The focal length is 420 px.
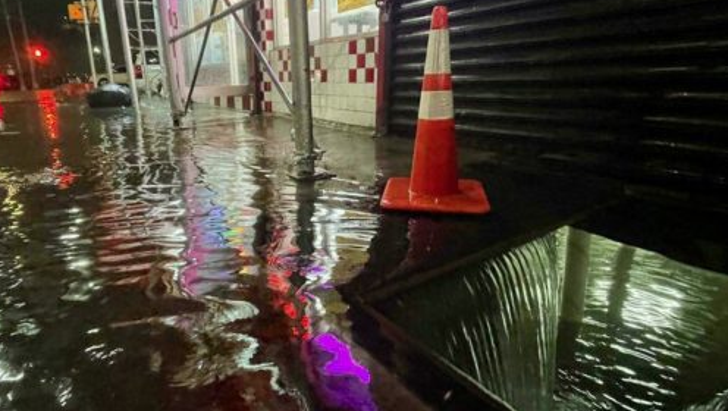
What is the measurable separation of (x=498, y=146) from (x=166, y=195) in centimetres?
187

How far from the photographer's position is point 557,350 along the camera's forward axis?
1355mm

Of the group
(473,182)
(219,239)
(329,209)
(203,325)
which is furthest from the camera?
(473,182)

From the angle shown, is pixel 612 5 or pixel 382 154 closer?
pixel 612 5

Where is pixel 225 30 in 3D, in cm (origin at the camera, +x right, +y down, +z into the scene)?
(-216, -271, 613)

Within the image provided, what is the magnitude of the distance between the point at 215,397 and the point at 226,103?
20.2 ft

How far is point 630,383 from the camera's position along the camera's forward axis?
118cm

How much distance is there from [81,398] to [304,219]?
94cm

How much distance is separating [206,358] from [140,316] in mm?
239

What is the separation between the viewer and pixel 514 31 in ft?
7.82

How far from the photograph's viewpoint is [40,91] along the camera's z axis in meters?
12.4

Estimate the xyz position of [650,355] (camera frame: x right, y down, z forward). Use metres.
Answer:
(0.76, 0.40, 1.28)

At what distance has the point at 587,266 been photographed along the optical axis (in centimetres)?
151

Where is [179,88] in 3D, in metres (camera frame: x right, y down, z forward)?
(-1.79, -1.13, 3.81)

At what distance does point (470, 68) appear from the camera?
261cm

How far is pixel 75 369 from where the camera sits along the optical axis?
28.2 inches

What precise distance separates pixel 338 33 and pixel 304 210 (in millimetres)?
3165

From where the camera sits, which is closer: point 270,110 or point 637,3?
point 637,3

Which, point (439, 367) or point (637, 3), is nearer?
point (439, 367)

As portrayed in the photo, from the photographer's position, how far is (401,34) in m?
3.02

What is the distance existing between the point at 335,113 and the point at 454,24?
1.58 m

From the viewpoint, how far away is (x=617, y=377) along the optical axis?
122 centimetres

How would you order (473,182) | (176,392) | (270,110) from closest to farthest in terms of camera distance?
(176,392) → (473,182) → (270,110)
